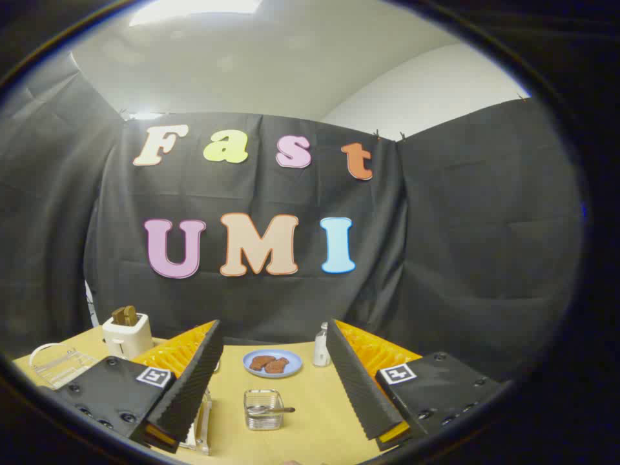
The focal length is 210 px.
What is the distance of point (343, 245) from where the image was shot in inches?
42.81

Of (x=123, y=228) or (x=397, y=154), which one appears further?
(x=397, y=154)

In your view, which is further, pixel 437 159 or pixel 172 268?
pixel 437 159

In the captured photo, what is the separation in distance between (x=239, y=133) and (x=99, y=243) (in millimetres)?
1086

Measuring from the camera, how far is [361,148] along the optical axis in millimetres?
1310

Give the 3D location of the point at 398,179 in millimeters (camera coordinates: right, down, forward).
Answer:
(590, -400, 1274)

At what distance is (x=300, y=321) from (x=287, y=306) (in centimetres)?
11.2

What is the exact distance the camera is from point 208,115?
1.05 m

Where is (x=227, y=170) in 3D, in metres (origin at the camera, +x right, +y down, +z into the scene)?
(-0.418, -0.380, 1.003)

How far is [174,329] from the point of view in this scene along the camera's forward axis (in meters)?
0.75

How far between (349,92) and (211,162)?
2408mm

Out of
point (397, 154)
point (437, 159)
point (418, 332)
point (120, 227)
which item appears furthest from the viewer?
point (397, 154)

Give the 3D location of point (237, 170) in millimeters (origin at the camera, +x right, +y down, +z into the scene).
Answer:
(-369, -380, 1019)

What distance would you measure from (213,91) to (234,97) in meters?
0.30

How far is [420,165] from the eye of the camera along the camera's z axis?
117.3cm

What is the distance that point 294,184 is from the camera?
3.602 feet

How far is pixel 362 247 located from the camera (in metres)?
1.11

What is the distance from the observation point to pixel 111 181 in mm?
766

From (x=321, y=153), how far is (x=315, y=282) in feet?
2.78

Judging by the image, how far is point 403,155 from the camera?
131.8 cm

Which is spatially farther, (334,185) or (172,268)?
(334,185)

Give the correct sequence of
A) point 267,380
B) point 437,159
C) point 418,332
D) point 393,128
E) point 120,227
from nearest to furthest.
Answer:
point 267,380, point 120,227, point 418,332, point 437,159, point 393,128

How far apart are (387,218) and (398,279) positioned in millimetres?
400
